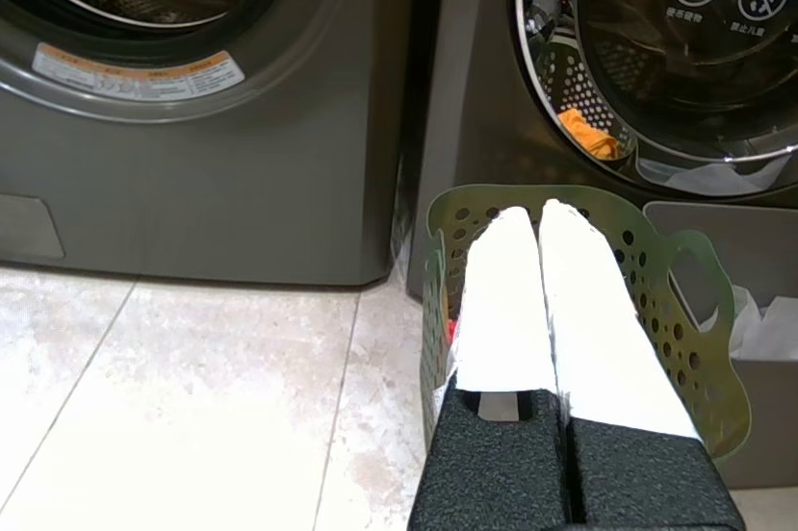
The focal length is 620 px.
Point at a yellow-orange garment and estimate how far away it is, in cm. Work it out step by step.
Pixel: (595, 139)
Edges: (560, 112), (616, 157)
Size in the image = sqrt((616 - 560)^2 + (157 - 112)^2) = 72 px
True size ≈ 9.5 cm
Depth = focal length * true size / size in the image = 620 * 9.5 / 72 = 81.8 cm
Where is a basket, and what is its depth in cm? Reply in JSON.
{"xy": [694, 355], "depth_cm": 65.6}
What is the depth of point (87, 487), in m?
0.707
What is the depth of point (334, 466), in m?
0.782
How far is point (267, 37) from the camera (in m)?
0.751
